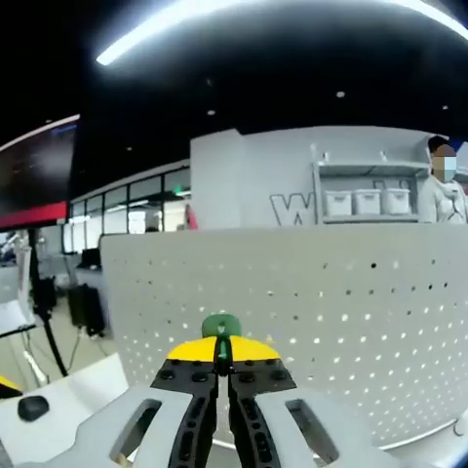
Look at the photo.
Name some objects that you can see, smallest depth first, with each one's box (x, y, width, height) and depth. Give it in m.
1. white storage bin: [353, 189, 28, 26]; 1.674 m
2. metal shelf: [316, 161, 114, 16]; 1.742 m
3. white storage bin: [325, 191, 27, 25]; 1.790 m
4. black suitcase: [68, 285, 37, 51]; 1.967 m

